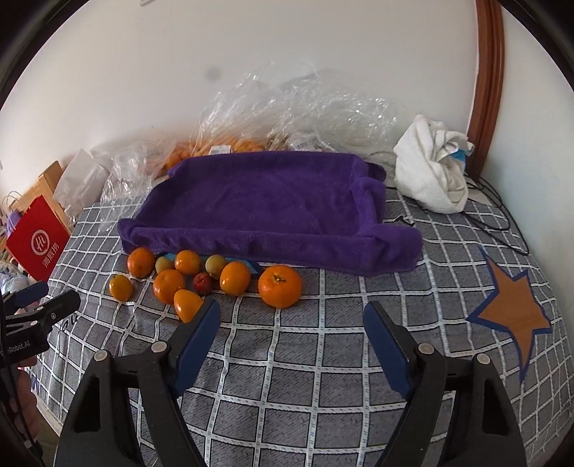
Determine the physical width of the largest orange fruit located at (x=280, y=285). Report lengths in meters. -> 0.042m.
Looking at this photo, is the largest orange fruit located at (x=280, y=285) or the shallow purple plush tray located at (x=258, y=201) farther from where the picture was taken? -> The shallow purple plush tray.
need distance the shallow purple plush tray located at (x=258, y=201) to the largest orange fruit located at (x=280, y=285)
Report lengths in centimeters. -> 16.5cm.
